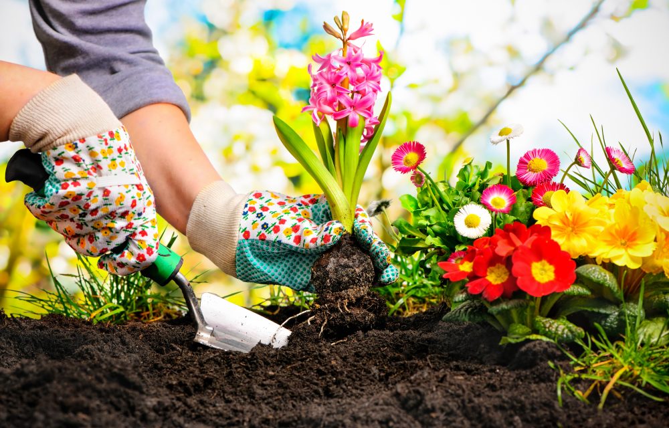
Would a 7.4 in slot accommodate the glove with flower pattern located at x=89, y=176 widthwise? Answer: Yes.
Would a ruler show the hyacinth plant located at x=348, y=118 as wider than 1.7 in? Answer: Yes.
Along whichever side is longest, how long is the garden trowel? Answer: About 11.0 in.
